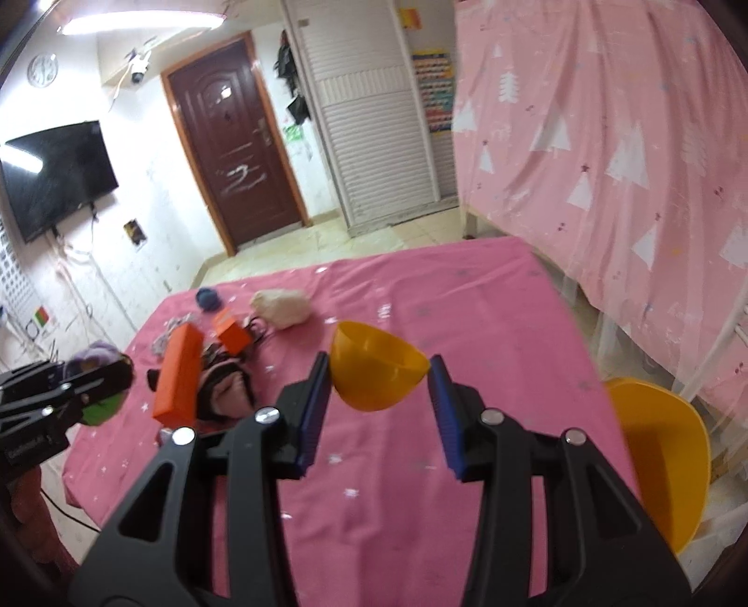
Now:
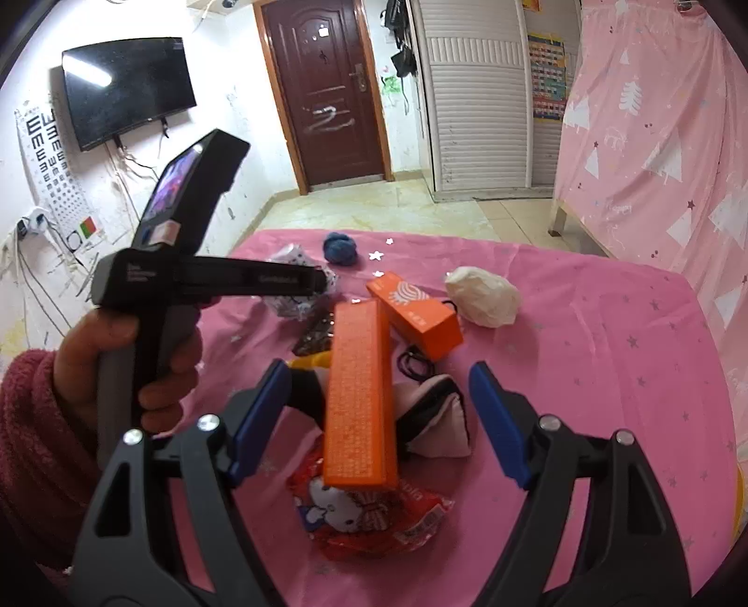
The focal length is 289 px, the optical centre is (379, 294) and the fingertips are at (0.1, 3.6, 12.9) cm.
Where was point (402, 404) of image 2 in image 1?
[199, 384]
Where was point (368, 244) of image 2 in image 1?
[228, 291]
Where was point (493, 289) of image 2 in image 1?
[271, 301]
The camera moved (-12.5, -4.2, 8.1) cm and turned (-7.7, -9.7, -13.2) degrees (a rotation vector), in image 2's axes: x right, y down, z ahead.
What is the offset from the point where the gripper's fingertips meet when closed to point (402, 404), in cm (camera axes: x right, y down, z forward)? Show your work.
Match in image 1: (199, 384)
Lens distortion: too large to triangulate
Depth by eye ≈ 13.0 cm
Right of the camera ≈ 1.1 cm
Down from the camera ≈ 5.2 cm
From the fingertips = (right, down, depth) − fingertips = (1.1, 5.2, 13.0) − (0.1, 3.6, 12.9) = (1.0, 1.6, 0.1) cm
Between the fingers? maybe
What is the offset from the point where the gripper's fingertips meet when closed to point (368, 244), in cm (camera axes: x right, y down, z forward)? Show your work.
Match in image 1: (228, 291)
Lens distortion: too large to triangulate
Depth by eye ≈ 31.4 cm
Right of the camera = (x − centre x) × depth / focal length = (368 − 379) × 31.4 / 289 = -1.2 cm
Down from the camera = (y − centre y) × depth / focal length = (244 − 294) × 31.4 / 289 = -5.4 cm
From the fingertips = (right, down, depth) − fingertips = (-1.2, -5.4, 31.4) − (0.1, 3.6, 12.9) = (-1.3, -9.0, 18.5) cm
Between the fingers? no
